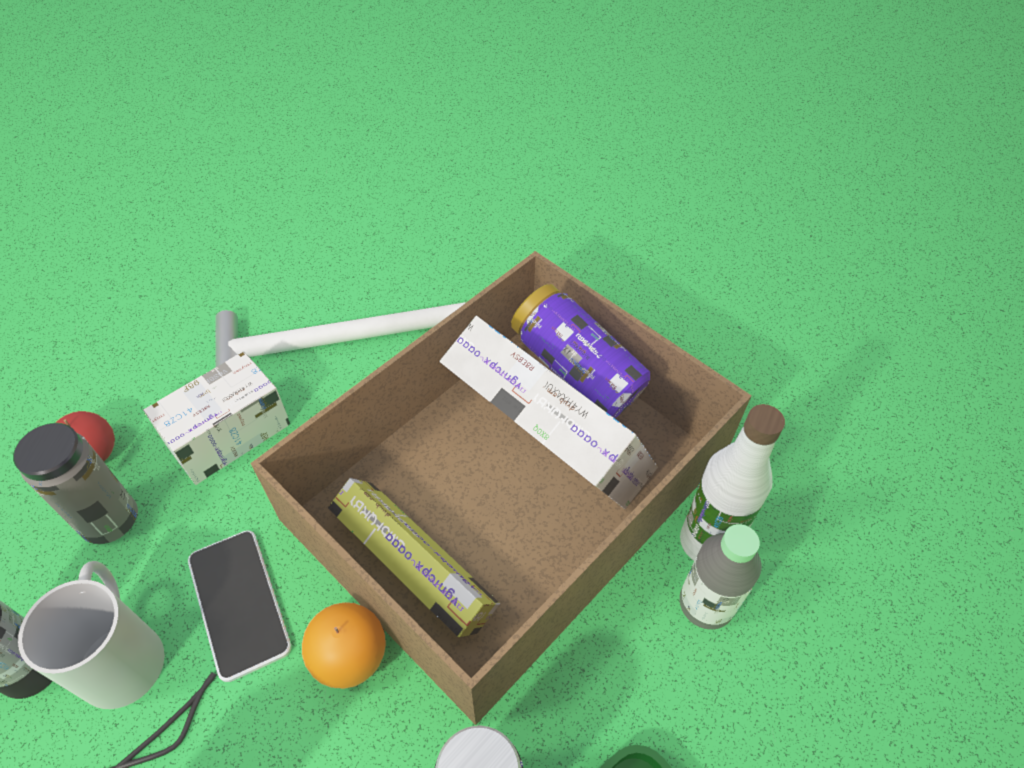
Query: What's the range from the camera to the phone near (238,606)?
Result: 781 millimeters
Query: The jar near (579,350) nearer to the lens than the bottle near (734,481)?
Result: no
Query: Determine the distance from the surface at (605,219) to the box near (414,557).
Result: 593 millimeters
Query: Quick one: the surface at (605,219) or the box near (414,557), which is farther out from the camera?
Result: the surface at (605,219)
